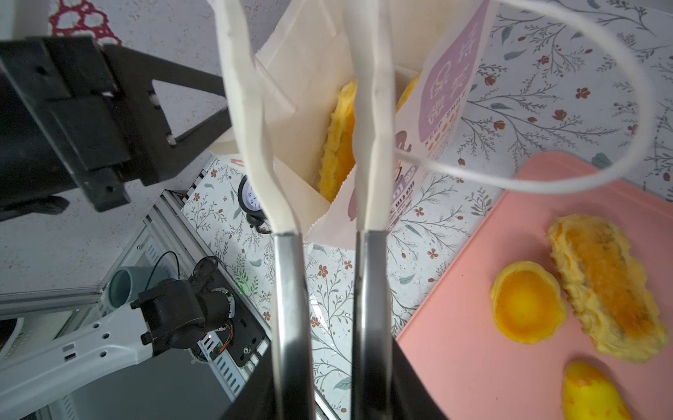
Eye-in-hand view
In the camera image, with column numbers increasing leftward, does the speckled yellow bread seen at (604, 276) have a smaller or larger column number than the gripper?
Answer: smaller
Which side edge of the image, right or left, would the speckled yellow bread seen at (604, 276) reach if pushed sideways along the longest route out?
Answer: left
